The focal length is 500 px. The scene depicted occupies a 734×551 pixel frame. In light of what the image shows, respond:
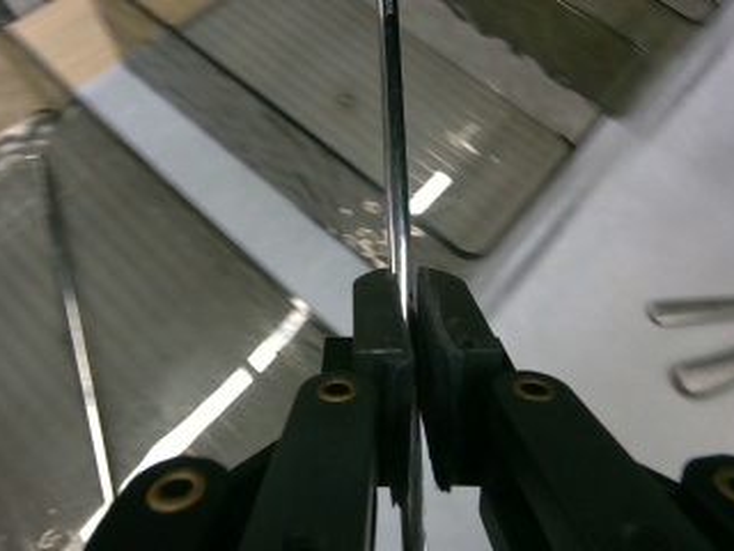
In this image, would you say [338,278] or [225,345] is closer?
[225,345]

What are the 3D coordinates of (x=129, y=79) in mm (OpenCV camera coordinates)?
(-148, -122, 308)

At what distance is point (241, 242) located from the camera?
0.892 feet

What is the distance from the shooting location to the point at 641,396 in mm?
256

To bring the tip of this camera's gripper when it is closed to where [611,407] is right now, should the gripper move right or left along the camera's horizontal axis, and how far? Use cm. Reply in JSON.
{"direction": "right", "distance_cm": 11.6}

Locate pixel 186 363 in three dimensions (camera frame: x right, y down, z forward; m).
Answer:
(-0.088, 0.043, 0.243)

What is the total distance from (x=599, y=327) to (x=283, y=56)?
25.3 centimetres

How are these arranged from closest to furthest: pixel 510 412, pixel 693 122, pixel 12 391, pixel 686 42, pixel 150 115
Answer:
pixel 510 412 → pixel 12 391 → pixel 686 42 → pixel 150 115 → pixel 693 122

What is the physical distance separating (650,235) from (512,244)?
8.5cm

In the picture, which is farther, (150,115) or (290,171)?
(150,115)

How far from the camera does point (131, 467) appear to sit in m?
0.22

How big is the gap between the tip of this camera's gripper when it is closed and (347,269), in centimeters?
15.9

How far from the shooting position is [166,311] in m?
0.25

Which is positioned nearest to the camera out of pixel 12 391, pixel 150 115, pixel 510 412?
pixel 510 412

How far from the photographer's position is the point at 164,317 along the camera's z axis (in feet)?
0.82

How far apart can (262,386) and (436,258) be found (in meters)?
0.11

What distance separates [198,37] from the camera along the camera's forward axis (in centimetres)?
32.3

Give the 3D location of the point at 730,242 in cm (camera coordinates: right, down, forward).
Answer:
(21.7, -2.0, 29.5)

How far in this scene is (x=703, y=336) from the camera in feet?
0.89

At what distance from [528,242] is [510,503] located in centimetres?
23.8

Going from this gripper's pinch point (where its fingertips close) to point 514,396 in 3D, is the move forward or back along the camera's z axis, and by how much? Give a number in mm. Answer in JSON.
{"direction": "back", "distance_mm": 48}

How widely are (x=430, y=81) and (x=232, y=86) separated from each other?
0.483 feet

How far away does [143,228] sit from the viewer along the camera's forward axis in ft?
0.88

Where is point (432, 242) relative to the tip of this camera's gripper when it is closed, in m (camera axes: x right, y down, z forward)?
(0.017, -0.021, 0.086)

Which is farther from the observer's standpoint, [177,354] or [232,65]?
[232,65]

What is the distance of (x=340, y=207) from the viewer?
239 millimetres

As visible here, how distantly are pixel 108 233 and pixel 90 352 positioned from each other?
0.213 feet
